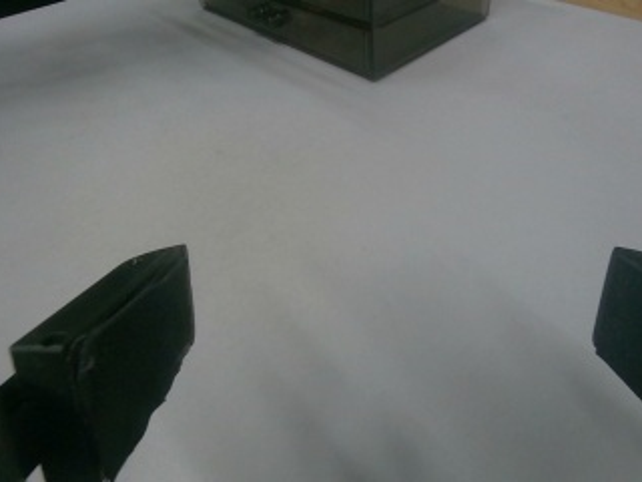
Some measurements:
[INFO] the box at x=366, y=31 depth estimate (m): 0.273
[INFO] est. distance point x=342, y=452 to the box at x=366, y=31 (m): 0.242
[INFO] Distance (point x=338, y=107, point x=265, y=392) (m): 0.188
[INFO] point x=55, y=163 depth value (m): 0.274
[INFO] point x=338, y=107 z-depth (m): 0.279
